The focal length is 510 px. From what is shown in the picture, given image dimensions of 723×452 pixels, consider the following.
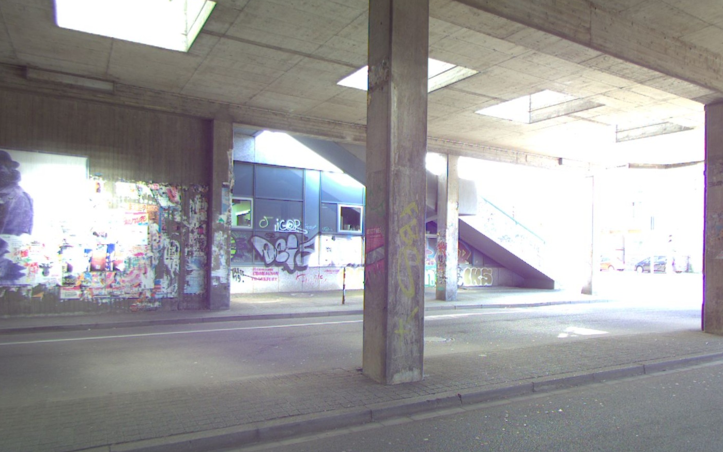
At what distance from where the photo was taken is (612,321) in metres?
10.5

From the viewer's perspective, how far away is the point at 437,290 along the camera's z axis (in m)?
15.9

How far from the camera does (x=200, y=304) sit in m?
12.4

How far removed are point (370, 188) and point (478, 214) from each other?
14036 millimetres

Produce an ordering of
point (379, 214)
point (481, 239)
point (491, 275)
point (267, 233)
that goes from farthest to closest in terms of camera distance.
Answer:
1. point (491, 275)
2. point (481, 239)
3. point (267, 233)
4. point (379, 214)

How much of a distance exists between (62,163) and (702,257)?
12848mm

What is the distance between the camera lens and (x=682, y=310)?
1278cm

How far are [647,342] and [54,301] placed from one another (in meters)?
11.4

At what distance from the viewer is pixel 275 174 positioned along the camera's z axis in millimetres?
17053

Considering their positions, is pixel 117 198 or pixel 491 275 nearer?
pixel 117 198

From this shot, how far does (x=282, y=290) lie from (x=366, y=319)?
457 inches

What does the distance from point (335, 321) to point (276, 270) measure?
6.72 metres

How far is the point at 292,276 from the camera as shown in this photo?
17.2m

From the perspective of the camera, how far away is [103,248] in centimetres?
1148

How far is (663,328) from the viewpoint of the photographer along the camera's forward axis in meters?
8.95

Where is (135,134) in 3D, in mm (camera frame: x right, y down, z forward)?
(-5104, -1981, 11883)

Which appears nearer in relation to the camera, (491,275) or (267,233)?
(267,233)

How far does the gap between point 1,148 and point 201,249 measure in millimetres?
4347

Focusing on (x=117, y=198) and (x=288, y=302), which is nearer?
(x=117, y=198)

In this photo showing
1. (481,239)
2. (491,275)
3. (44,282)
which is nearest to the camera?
(44,282)

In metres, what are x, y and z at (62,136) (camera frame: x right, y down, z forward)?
(-6.31, -1.82, 11.21)

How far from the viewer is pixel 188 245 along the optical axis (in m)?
12.4

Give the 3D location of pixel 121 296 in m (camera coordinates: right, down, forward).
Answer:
(-5.38, 1.53, 11.67)
